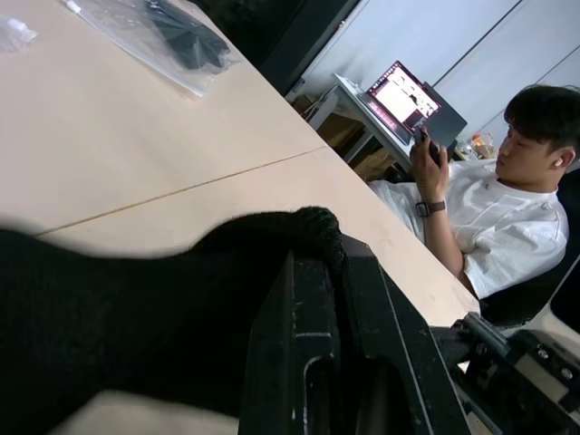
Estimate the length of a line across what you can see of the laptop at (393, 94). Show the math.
True size ≈ 27.3 cm
Opposite edges: (378, 79), (423, 123)
Size in pixels = √((423 - 378)² + (123 - 79)²) = 63 px
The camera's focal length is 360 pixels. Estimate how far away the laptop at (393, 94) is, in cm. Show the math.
Distance from the camera = focal length × true size / size in pixels = 360 × 27.3 / 63 = 156.0 cm
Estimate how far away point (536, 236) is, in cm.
84.2
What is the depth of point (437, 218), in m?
0.91
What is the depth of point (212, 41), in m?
0.56
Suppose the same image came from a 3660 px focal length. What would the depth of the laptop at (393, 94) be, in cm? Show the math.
Distance from the camera = focal length × true size / size in pixels = 3660 × 27.3 / 63 = 1586.0 cm
